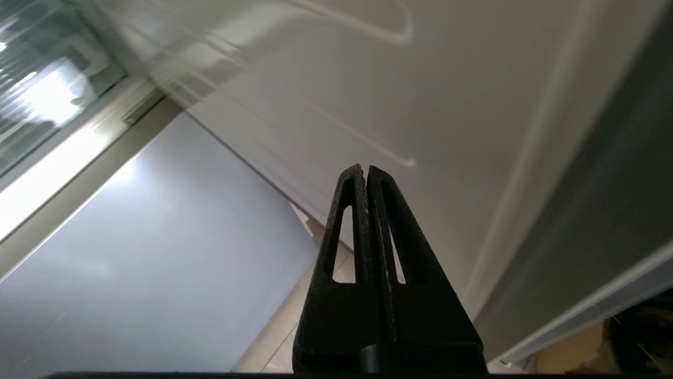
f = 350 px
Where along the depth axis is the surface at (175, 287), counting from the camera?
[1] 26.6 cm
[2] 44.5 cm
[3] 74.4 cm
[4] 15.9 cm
3
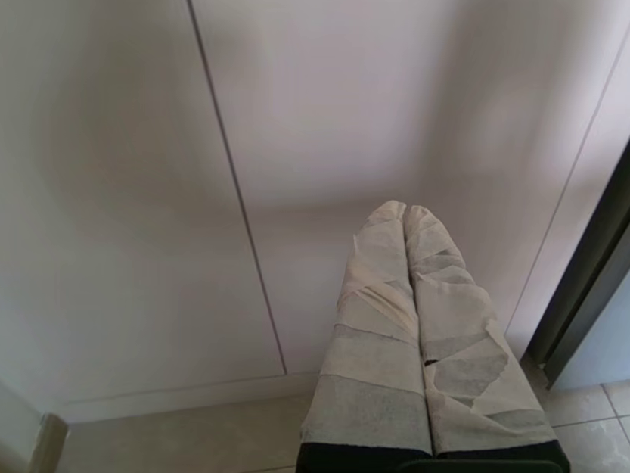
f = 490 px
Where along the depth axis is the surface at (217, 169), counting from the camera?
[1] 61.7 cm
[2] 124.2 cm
1
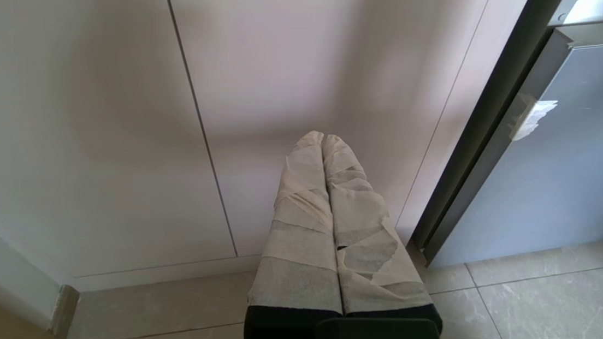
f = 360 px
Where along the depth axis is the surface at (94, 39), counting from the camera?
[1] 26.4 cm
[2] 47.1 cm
2
